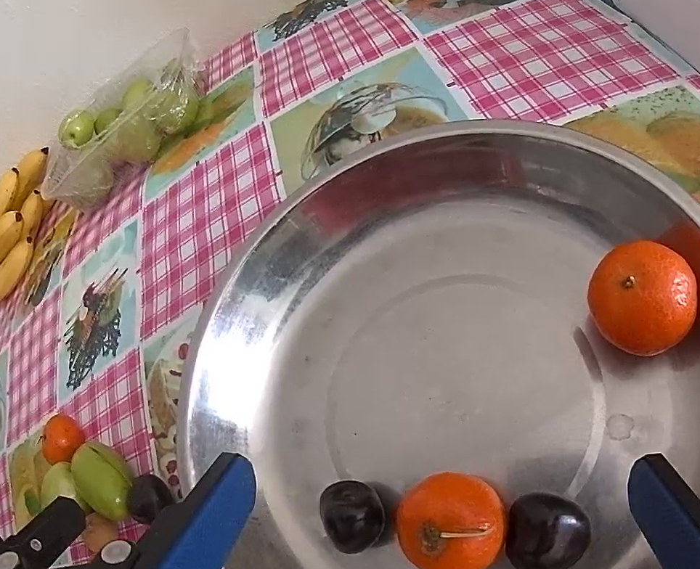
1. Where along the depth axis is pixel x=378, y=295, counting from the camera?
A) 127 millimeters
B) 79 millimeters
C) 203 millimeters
C)
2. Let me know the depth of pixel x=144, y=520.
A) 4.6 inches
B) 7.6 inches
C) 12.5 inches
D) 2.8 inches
B)
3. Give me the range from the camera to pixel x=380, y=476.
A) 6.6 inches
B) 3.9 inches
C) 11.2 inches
A)
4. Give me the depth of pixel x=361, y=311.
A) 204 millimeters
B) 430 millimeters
A)
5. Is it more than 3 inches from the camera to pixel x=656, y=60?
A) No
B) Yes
B)
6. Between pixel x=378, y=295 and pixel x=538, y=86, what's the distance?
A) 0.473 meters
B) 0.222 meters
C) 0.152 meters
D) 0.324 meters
C)
